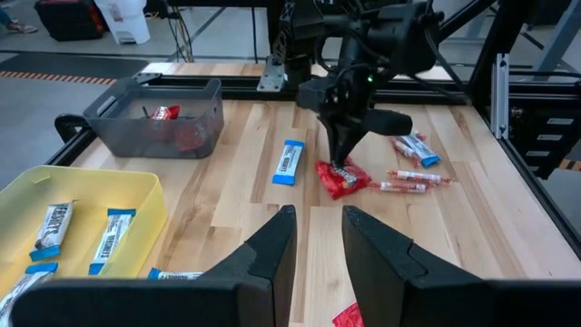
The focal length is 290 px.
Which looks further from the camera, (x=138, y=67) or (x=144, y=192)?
(x=138, y=67)

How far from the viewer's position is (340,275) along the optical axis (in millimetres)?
334

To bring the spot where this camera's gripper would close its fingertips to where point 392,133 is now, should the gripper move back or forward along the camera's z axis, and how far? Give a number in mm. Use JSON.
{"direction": "forward", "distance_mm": 250}

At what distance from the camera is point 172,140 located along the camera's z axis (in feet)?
1.513

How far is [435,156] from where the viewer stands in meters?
0.469

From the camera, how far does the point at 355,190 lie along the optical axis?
42.7cm

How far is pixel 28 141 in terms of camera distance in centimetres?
198.9

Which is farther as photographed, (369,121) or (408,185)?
(408,185)

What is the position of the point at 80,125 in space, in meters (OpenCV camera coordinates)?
(-0.389, -0.074, 0.531)

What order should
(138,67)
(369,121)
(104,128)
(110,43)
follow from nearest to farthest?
(369,121) → (104,128) → (138,67) → (110,43)

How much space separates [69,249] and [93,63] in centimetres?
327.5

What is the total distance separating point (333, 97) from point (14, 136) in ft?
8.551

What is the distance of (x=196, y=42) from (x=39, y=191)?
311.9 centimetres

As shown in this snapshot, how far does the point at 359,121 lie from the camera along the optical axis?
0.391 metres

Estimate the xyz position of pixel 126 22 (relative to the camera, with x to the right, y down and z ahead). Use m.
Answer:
(-1.790, -1.547, 3.129)

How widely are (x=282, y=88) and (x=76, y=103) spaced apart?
97.53 inches

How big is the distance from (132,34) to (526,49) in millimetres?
4058

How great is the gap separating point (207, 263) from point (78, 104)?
2645 mm

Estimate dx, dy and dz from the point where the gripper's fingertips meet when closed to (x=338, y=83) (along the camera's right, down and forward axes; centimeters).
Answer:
(4.6, -12.2, 25.7)

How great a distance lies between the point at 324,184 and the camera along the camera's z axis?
43.8 centimetres

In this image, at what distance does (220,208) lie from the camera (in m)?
0.410

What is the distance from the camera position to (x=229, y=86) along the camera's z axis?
0.643 m

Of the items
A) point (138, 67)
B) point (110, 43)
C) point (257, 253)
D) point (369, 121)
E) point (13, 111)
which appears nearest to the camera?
point (257, 253)

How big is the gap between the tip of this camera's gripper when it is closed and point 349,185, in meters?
0.321

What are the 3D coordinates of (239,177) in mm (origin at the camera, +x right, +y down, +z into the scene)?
(-83, 18, 456)

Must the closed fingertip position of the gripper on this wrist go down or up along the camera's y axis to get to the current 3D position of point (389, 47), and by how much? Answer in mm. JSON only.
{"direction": "up", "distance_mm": 152}

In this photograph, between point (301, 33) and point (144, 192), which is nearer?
point (144, 192)
